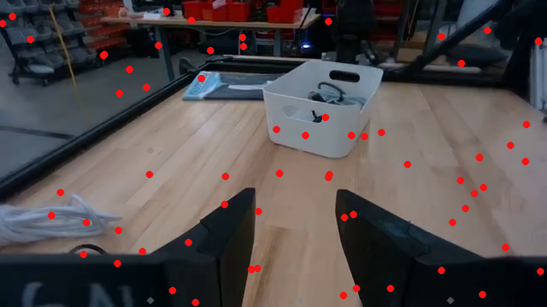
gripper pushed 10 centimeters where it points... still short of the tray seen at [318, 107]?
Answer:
Yes
